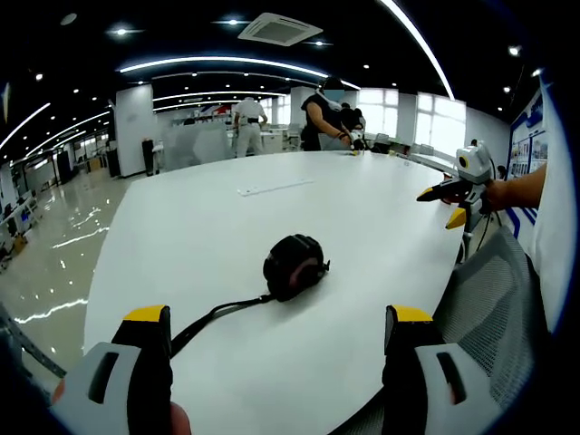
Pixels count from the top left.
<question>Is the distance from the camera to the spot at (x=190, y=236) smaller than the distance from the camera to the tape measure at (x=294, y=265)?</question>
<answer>No.</answer>
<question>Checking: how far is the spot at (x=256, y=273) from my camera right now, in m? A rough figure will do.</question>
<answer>0.31 m.</answer>
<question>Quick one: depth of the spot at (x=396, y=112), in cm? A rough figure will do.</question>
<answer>443 cm.</answer>
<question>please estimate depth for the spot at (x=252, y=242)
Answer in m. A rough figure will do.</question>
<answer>0.39 m.</answer>
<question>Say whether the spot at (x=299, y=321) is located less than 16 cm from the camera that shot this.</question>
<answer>No.</answer>
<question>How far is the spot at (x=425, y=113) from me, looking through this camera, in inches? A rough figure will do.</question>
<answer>148 in.</answer>
